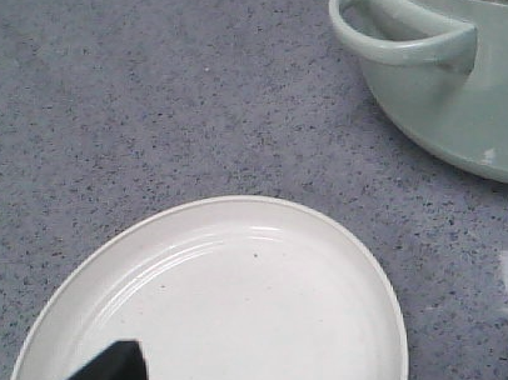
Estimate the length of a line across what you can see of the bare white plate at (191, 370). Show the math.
True size ≈ 19.5 cm
Opposite edges: (13, 370), (408, 370)
Size in pixels = 408 − 13 = 395 px
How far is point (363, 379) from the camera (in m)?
0.29
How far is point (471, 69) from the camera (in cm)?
27.7
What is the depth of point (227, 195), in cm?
38.9
